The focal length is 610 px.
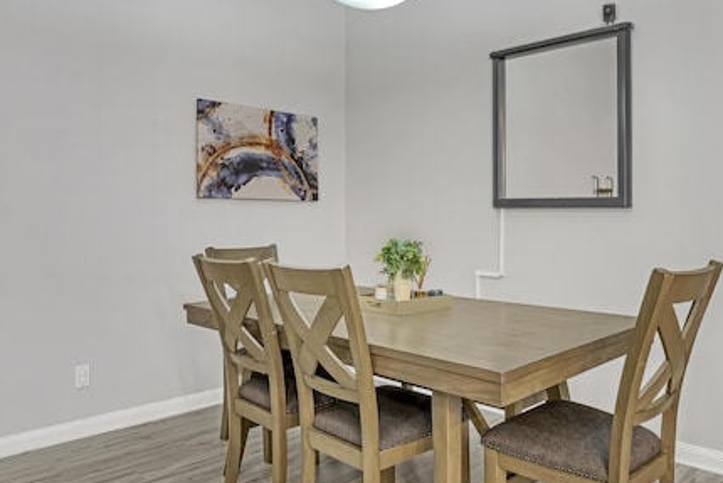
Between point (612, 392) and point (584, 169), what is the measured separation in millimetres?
1131

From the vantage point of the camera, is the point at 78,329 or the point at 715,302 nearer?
the point at 715,302

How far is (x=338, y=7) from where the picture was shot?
4314 millimetres

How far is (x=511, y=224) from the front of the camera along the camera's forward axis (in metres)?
3.37

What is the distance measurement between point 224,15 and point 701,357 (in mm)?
3195

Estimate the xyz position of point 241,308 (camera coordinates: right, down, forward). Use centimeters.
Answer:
(-43, 24, 226)

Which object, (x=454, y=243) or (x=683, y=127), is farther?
(x=454, y=243)

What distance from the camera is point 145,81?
3.40 m

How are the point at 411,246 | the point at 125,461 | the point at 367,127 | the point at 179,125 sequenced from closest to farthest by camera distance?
the point at 411,246, the point at 125,461, the point at 179,125, the point at 367,127

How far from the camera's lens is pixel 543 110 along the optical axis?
3.20 m

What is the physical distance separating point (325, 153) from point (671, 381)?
2979 millimetres

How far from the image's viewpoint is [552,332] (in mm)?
1927

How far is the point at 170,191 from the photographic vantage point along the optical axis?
11.6 feet

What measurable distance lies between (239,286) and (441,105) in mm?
2057

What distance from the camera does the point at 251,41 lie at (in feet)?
12.6

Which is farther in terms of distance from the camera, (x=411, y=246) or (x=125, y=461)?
(x=125, y=461)

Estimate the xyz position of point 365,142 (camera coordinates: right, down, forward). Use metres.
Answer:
(0.03, -0.69, 4.25)

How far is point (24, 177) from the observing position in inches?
118

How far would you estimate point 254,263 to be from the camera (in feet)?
6.87

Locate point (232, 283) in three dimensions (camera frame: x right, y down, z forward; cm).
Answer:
(-45, 15, 221)

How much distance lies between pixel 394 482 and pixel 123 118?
2.29 m

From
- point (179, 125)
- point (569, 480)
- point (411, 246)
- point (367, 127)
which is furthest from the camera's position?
point (367, 127)

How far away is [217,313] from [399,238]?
183cm
